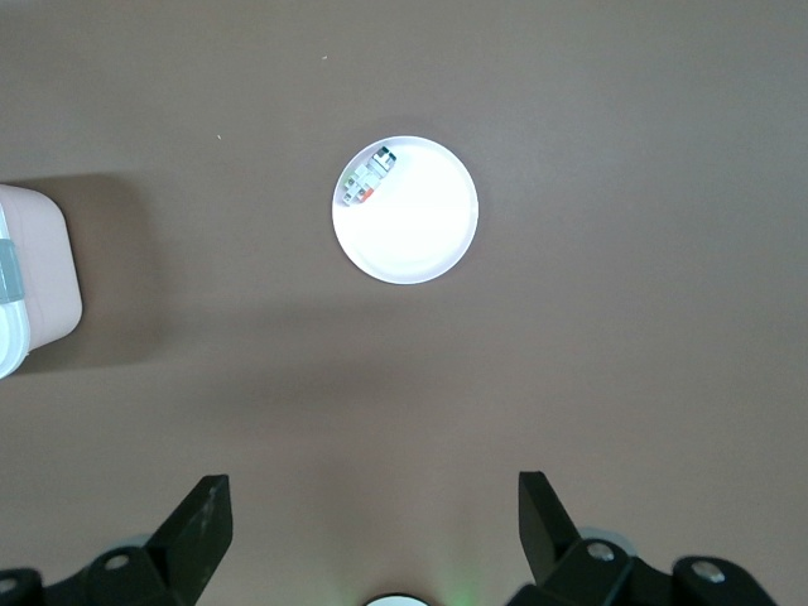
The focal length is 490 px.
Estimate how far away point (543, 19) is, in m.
0.594
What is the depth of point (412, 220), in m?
0.634
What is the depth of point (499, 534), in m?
0.707
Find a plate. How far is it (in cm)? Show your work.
Location: (410, 232)
Endpoints: (405, 136), (405, 283)
Apparent span = 283 - 136 = 147 px
Real span ≈ 18.4 cm
Distance = focal length × real span / apparent span = 490 × 18.4 / 147 = 61.3 cm
